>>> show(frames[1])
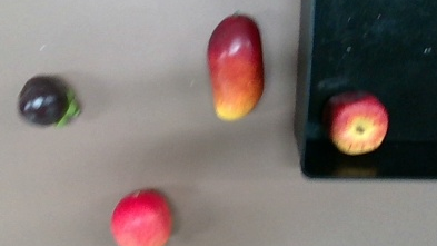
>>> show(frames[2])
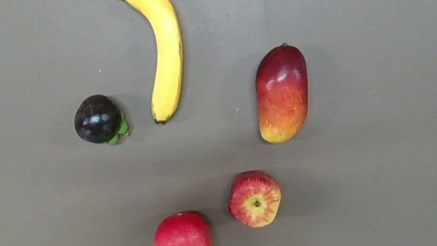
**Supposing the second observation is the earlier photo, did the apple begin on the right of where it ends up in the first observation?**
No.

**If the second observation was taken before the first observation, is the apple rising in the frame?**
Yes.

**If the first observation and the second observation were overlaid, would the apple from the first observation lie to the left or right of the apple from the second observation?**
Right.

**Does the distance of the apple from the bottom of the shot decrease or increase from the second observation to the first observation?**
Increase.

